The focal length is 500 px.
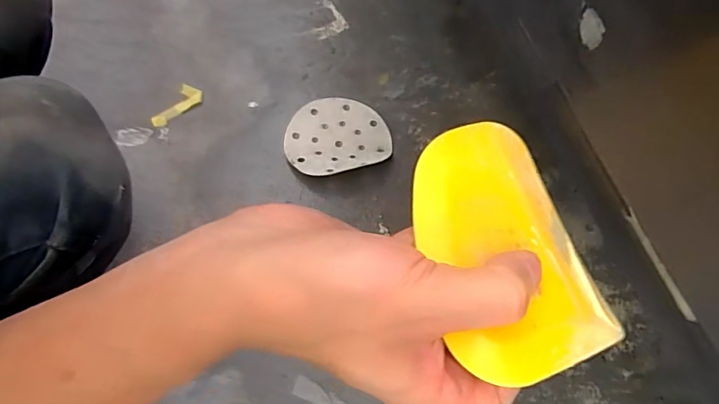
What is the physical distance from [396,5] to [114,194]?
0.614 meters

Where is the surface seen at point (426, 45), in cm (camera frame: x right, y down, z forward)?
(10.3, -23.8, 75.9)

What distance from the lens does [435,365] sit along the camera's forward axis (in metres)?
0.181

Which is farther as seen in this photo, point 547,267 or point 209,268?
point 547,267

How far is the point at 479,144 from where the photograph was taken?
0.210 meters

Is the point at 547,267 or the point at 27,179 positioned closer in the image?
the point at 547,267

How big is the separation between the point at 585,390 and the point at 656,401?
3.40 inches

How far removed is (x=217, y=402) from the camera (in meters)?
0.548

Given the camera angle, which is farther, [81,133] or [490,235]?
[81,133]

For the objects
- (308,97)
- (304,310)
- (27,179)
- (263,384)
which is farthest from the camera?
(308,97)

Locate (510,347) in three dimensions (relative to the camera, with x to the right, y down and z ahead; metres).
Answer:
(0.054, 0.052, 0.178)

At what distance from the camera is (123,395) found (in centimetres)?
19.0

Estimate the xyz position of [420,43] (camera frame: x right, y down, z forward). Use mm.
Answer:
(94, -242, 759)

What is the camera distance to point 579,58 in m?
0.192

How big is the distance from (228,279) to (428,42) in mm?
670

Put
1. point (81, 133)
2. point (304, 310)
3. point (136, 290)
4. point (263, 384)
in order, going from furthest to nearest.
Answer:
point (263, 384) > point (81, 133) > point (136, 290) > point (304, 310)

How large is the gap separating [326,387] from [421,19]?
1.852 ft

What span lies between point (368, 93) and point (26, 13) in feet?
1.483

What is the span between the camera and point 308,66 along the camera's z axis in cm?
72.8

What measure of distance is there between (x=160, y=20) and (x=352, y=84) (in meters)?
0.299

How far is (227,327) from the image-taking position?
0.168 metres

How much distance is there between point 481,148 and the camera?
0.683 ft

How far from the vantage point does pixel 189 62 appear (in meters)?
0.706
